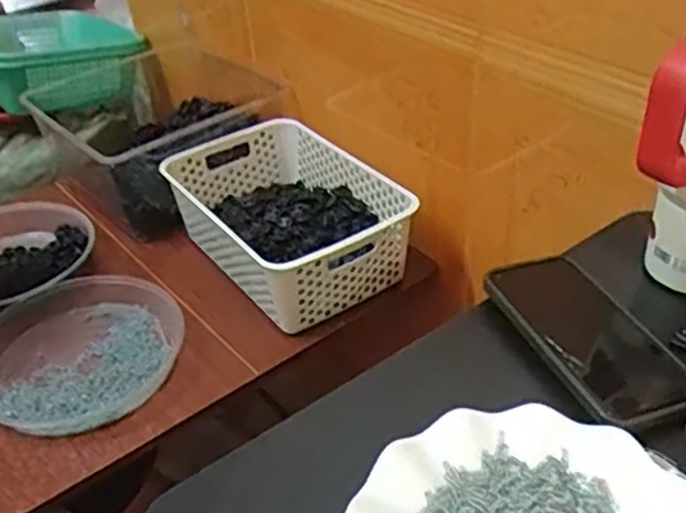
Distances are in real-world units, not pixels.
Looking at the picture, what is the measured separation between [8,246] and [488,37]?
0.725 meters

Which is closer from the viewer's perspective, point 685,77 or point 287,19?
point 685,77

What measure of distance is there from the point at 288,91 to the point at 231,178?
153 millimetres

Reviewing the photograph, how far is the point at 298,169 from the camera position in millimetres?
1080

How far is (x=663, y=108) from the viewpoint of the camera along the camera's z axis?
45.2cm

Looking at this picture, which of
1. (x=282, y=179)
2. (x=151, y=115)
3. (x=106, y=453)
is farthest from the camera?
(x=151, y=115)

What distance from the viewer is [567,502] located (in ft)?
1.281

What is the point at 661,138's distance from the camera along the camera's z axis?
18.26 inches

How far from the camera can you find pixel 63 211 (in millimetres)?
1055

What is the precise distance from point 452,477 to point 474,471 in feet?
0.045

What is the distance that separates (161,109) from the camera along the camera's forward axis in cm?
161.4

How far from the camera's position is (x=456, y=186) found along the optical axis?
0.881 metres

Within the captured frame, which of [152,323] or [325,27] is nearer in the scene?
[152,323]

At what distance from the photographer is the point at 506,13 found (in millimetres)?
717

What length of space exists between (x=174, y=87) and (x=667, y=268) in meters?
1.078

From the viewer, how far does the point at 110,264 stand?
961 mm

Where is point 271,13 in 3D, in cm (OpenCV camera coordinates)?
(-10.8, -36.8, 114.5)

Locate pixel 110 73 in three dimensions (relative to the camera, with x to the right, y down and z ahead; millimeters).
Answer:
(-436, -342, 1408)

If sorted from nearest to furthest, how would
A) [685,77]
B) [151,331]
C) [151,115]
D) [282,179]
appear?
[685,77] < [151,331] < [282,179] < [151,115]

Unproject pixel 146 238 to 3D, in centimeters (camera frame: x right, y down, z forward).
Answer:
(-27.4, -2.4, 103.5)

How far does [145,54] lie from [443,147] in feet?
2.772

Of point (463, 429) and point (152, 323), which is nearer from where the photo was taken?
point (463, 429)

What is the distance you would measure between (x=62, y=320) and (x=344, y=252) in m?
0.369
